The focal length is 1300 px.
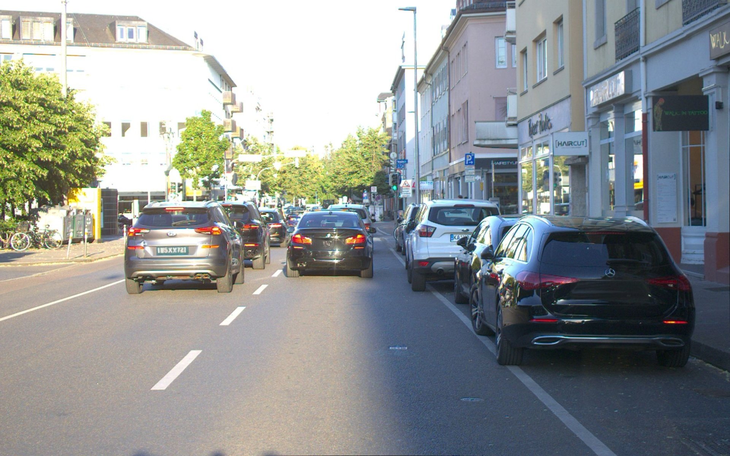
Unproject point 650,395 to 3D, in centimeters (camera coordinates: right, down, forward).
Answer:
(243, 144, 1100)

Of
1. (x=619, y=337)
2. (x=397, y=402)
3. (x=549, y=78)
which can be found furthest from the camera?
(x=549, y=78)

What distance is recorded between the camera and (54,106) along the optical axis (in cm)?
5290

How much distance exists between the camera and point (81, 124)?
54.5 m

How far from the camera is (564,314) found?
11627 millimetres

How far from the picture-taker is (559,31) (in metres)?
39.7

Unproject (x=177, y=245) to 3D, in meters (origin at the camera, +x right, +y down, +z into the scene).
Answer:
(-3.21, 0.38, 22.62)

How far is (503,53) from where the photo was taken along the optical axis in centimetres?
6538

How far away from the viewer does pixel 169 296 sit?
72.9 ft

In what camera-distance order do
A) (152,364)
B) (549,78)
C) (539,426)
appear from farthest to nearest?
(549,78) > (152,364) > (539,426)

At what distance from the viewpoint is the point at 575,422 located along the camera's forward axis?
31.3ft

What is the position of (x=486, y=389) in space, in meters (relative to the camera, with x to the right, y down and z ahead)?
(1.06, 1.42, 11.19)

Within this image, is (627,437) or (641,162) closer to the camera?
(627,437)

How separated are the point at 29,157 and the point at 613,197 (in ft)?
84.2

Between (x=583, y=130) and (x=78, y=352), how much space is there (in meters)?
23.9

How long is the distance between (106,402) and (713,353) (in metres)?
6.29

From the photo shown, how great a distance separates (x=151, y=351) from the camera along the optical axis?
1399cm

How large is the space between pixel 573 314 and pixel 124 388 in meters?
4.02

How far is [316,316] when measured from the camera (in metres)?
18.3

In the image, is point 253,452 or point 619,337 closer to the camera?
point 253,452

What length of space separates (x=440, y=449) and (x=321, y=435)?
89cm

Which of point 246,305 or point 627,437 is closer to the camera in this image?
point 627,437

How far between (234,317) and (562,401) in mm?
8292
